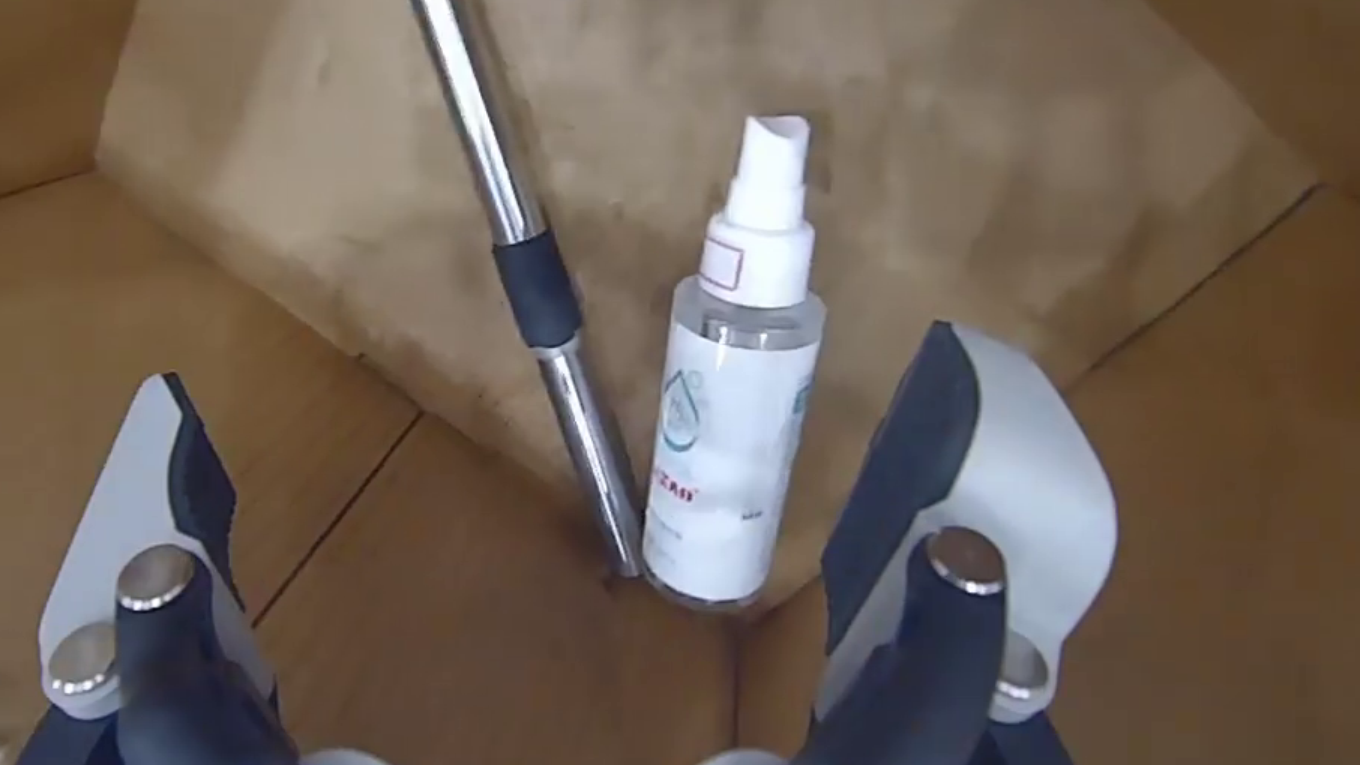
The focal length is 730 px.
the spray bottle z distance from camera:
7.8 inches.
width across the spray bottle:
1.6 inches.
